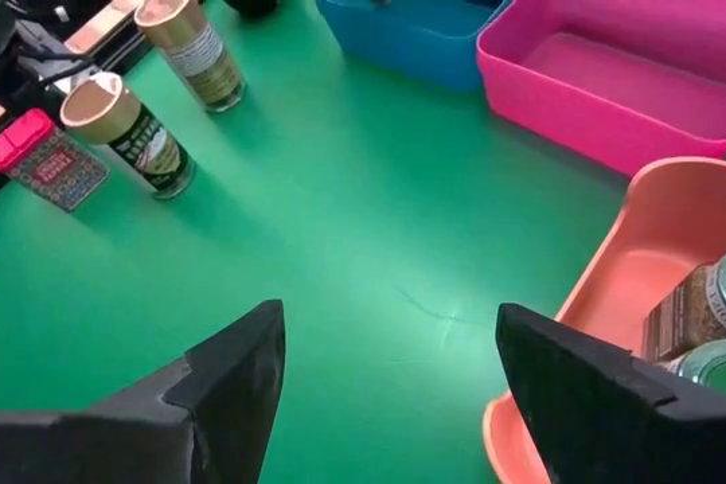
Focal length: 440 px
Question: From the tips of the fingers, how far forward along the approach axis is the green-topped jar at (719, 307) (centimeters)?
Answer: Roughly 6.4 centimeters.

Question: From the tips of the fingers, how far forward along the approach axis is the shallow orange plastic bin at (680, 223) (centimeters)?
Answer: Roughly 16.2 centimeters.

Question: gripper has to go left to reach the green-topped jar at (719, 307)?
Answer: no

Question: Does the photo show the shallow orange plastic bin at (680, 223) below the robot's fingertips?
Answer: No.

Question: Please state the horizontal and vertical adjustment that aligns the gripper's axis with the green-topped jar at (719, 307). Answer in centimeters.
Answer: It's 14.1 centimeters right and 3.2 centimeters down in the gripper's frame.

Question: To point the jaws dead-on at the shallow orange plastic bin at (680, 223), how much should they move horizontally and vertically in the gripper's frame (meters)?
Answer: It's 0.193 meters right and 0.027 meters down.

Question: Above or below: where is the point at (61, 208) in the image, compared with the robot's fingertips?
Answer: In the image, the point at (61, 208) is above the robot's fingertips.

